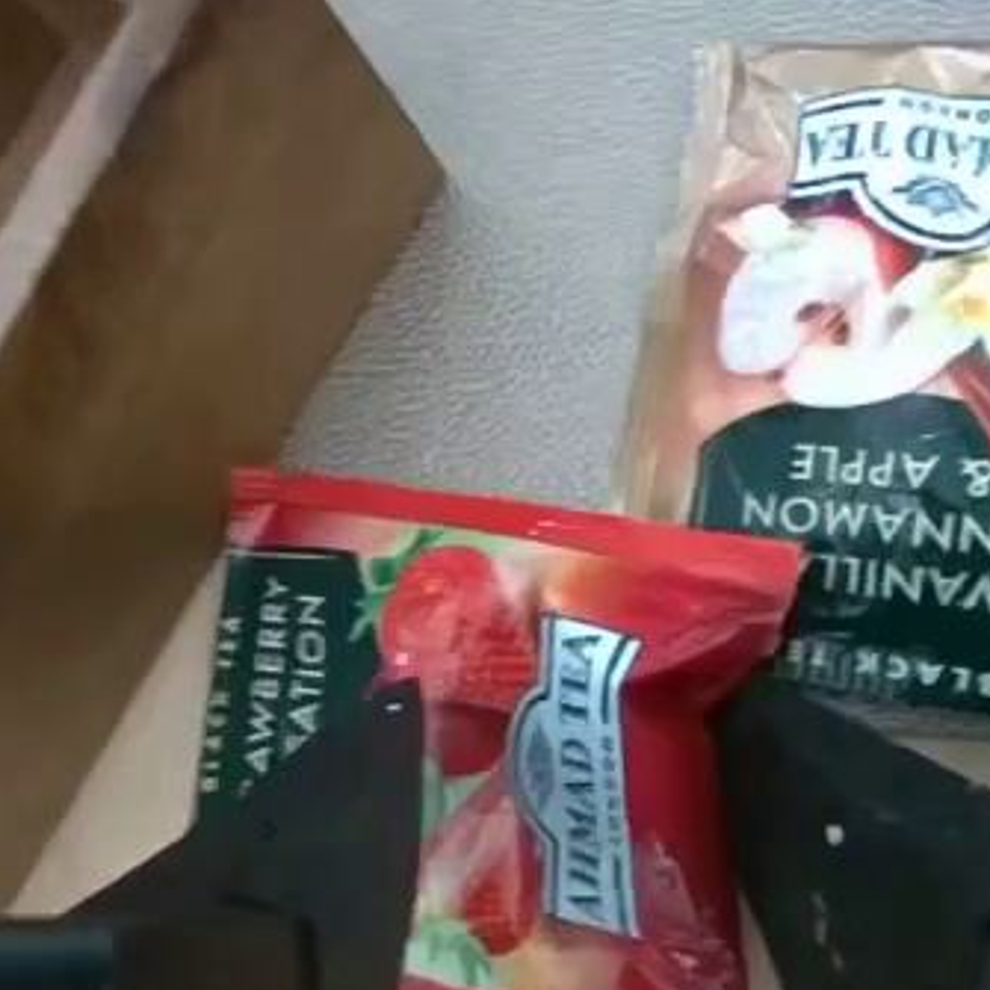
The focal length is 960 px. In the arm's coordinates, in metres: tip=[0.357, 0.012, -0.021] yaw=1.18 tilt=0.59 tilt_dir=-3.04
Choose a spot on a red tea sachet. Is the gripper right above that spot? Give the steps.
Red tea sachet: pixel (512, 775)
Where the gripper would land: (563, 699)
Error right in the image ≈ -0.002 m
Error up in the image ≈ -0.007 m
Image right, in the arm's axes = (cos(yaw), sin(yaw)) = (cos(1.18), sin(1.18)) = (0.381, 0.925)
Image up, in the arm's axes = (-sin(yaw), cos(yaw)) = (-0.925, 0.381)
Move = error right × image right + error up × image up = -0.002 × (0.381, 0.925) + (-0.007) × (-0.925, 0.381) = (0.006, -0.005) m
New position = tip + move = (0.357, 0.012) + (0.006, -0.005) = (0.363, 0.007) m
Distance to move = √(0.006² + (-0.005)²) = 0.008 m
Lined up (within 0.02 m)? 0.008 < 0.02, so yes
